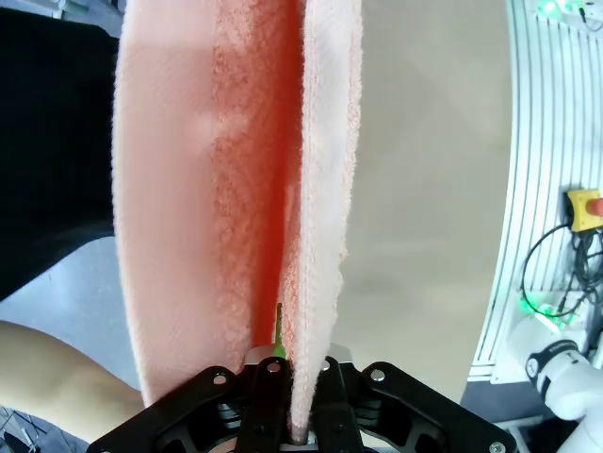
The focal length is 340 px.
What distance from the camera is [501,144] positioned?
43.7 cm

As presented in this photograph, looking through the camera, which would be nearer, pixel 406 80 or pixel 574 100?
pixel 406 80

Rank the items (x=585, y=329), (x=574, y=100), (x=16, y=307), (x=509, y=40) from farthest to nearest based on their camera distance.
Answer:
(x=16, y=307), (x=585, y=329), (x=574, y=100), (x=509, y=40)

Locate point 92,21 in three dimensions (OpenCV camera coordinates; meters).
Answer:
(-1.081, -1.093, 1.293)

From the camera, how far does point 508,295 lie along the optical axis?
24.87 inches

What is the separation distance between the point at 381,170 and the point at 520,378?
24.84 inches

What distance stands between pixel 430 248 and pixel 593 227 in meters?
0.424

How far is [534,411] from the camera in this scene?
5.369 feet

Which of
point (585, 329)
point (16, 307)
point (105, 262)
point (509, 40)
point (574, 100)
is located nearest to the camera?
point (509, 40)

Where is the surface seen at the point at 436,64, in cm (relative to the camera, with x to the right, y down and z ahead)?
(19.4, -23.9, 42.2)

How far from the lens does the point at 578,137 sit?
1.750ft

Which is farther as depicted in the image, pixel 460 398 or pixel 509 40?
pixel 460 398

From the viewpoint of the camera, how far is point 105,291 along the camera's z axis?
5.302 ft

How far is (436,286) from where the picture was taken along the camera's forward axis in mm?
500

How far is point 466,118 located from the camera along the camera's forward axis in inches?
17.14

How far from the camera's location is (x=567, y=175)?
1.828 feet

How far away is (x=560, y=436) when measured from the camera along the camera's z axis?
1450mm

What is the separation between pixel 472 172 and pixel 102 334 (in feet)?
6.561

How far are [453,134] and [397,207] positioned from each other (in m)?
0.136

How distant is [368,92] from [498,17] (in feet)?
0.834

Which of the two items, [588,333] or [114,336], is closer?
[588,333]

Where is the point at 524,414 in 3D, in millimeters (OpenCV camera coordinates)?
(1449, 1183, 1648)

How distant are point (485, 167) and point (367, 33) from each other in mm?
259
